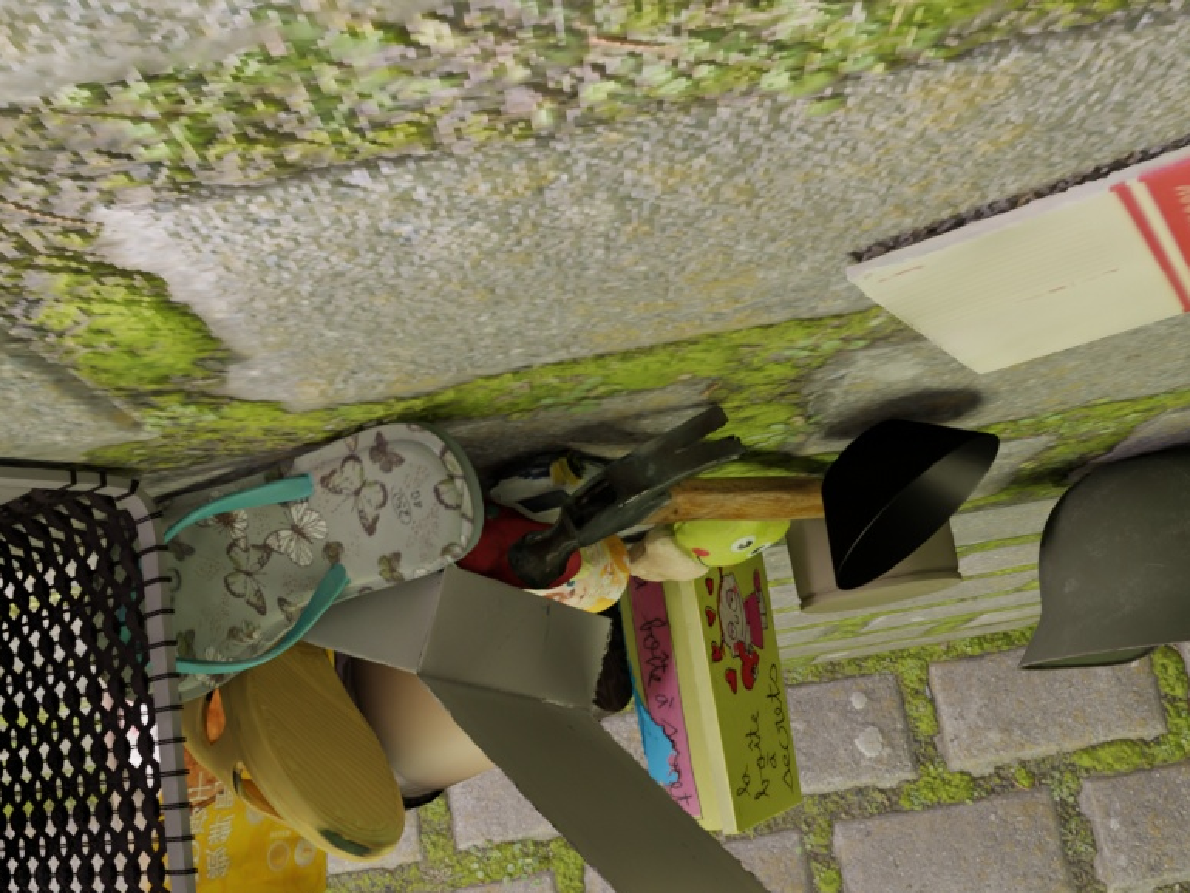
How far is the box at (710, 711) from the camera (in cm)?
108.3
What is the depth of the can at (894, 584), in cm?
108.9
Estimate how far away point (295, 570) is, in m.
0.665
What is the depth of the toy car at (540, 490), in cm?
79.5
